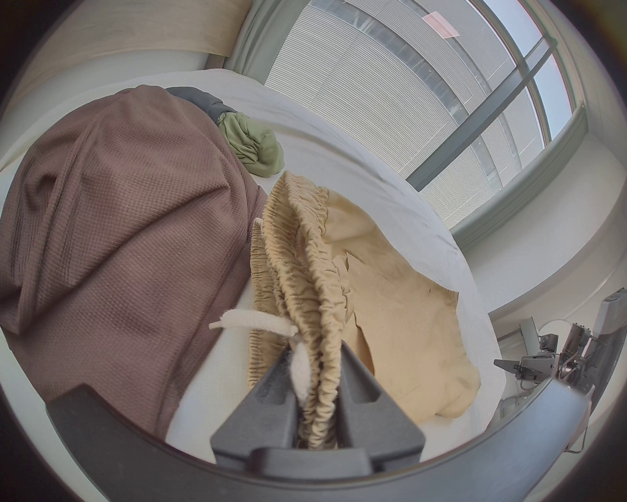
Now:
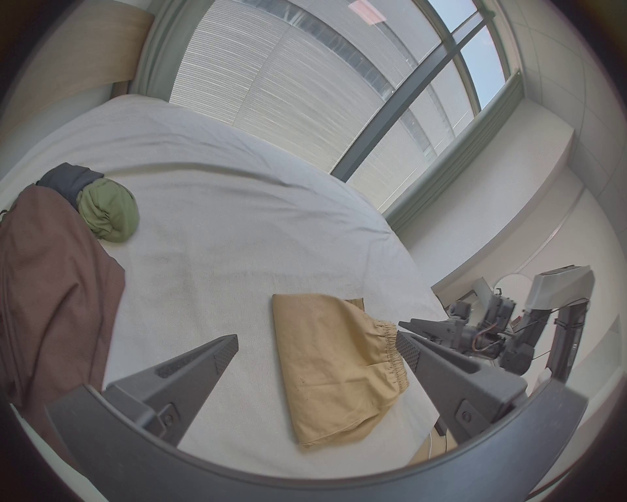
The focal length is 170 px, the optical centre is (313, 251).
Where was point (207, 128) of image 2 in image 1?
[306, 114]
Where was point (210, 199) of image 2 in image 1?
[335, 170]
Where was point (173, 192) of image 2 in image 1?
[303, 153]
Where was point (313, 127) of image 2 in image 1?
[395, 133]
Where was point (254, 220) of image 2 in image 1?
[371, 200]
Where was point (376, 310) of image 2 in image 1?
[459, 311]
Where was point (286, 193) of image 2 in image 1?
[385, 186]
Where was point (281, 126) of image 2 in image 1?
[367, 127]
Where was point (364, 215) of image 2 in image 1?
[438, 226]
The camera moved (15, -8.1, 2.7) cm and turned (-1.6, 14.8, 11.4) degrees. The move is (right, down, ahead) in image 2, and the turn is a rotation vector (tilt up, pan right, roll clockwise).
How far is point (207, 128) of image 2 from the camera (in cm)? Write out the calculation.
In image 1: (306, 114)
Lens distortion: too large to triangulate
Depth by eye ≈ 57.5 cm
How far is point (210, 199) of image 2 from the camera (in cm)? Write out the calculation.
In image 1: (335, 170)
Lens distortion: too large to triangulate
Depth by eye ≈ 34.0 cm
